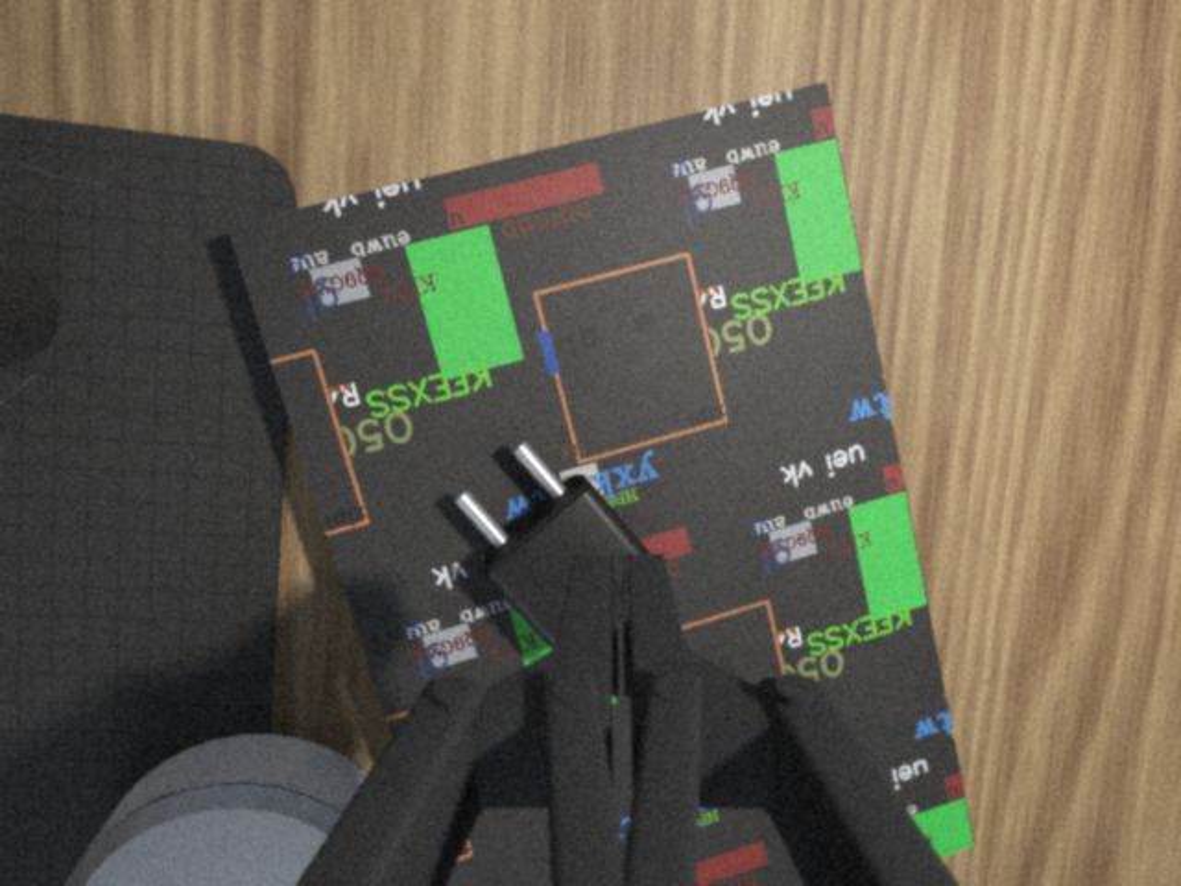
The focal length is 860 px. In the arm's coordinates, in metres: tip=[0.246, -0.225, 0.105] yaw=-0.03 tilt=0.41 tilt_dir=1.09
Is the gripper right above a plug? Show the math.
Plug: at (548, 543)
Going straight down, the gripper lands at: (565, 501)
Gap right in the image ≈ -0.004 m
Gap up in the image ≈ -0.010 m
Image right, in the arm's axes = (cos(yaw), sin(yaw)) = (cos(-0.03), sin(-0.03)) = (1.000, -0.030)
Image up, in the arm's axes = (-sin(yaw), cos(yaw)) = (0.030, 1.000)
Move = gap right × image right + gap up × image up = -0.004 × (1.000, -0.030) + (-0.010) × (0.030, 1.000) = (-0.004, -0.010) m
New position = tip + move = (0.246, -0.225) + (-0.004, -0.010) = (0.242, -0.235) m
Length of the move = √((-0.004)² + (-0.010)²) = 0.011 m
Lined up (within 0.02 m)? 0.011 < 0.02, so yes
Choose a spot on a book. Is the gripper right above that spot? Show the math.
Book: at (643, 383)
Going straight down, the gripper lands at: (565, 501)
Gap right in the image ≈ 0.024 m
Gap up in the image ≈ 0.027 m
Image right, in the arm's axes = (cos(yaw), sin(yaw)) = (cos(-0.03), sin(-0.03)) = (1.000, -0.030)
Image up, in the arm's axes = (-sin(yaw), cos(yaw)) = (0.030, 1.000)
Move = gap right × image right + gap up × image up = 0.024 × (1.000, -0.030) + 0.027 × (0.030, 1.000) = (0.025, 0.026) m
New position = tip + move = (0.246, -0.225) + (0.025, 0.026) = (0.271, -0.199) m
Length of the move = √(0.025² + 0.026²) = 0.036 m
Lined up (within 0.02 m)? 0.036 ≥ 0.02, so no
